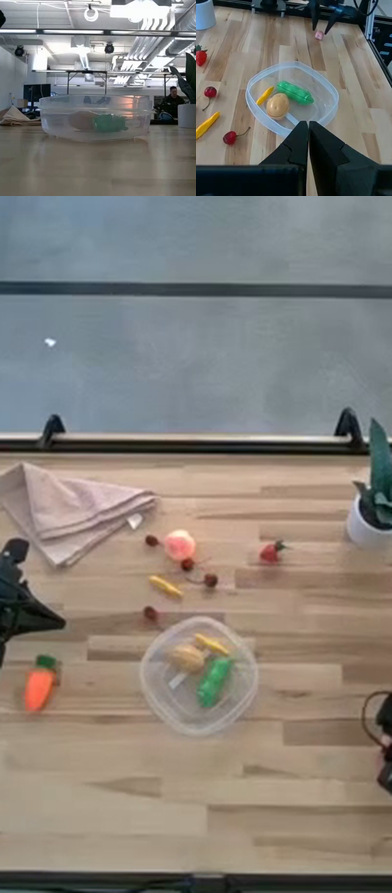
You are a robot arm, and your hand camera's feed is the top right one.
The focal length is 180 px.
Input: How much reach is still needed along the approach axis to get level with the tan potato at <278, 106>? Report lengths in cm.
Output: 22.7cm.
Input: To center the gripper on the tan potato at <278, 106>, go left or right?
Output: Left.
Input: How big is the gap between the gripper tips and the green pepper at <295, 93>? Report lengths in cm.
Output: 28.1cm.
